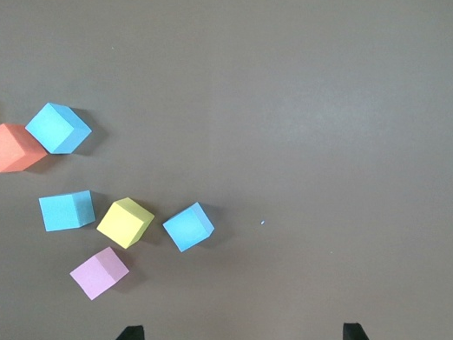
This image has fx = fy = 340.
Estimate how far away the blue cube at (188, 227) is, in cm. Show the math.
Physical size ~ 7.0 cm
Endpoints: (172, 237), (206, 217)
Size in pixels = sqrt((206 - 172)**2 + (237 - 217)**2) = 39 px
Distance from the camera = focal length * physical size / size in pixels = 340 * 7.0 / 39 = 61.0 cm
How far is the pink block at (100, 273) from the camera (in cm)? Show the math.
Physical size ~ 6.0 cm
Endpoints: (89, 259), (110, 286)
Size in pixels = sqrt((110 - 89)**2 + (286 - 259)**2) = 34 px
Distance from the camera = focal length * physical size / size in pixels = 340 * 6.0 / 34 = 60.0 cm
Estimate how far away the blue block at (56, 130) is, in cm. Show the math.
Physical size ~ 7.8 cm
Endpoints: (42, 145), (74, 113)
Size in pixels = sqrt((74 - 42)**2 + (145 - 113)**2) = 45 px
Distance from the camera = focal length * physical size / size in pixels = 340 * 7.8 / 45 = 58.9 cm
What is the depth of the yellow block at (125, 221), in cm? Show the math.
Physical size ~ 7.5 cm
Endpoints: (113, 239), (137, 204)
Size in pixels = sqrt((137 - 113)**2 + (239 - 204)**2) = 42 px
Distance from the camera = focal length * physical size / size in pixels = 340 * 7.5 / 42 = 60.7 cm
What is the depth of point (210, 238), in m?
0.65
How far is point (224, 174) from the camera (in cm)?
62.8
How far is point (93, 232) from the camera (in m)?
0.65
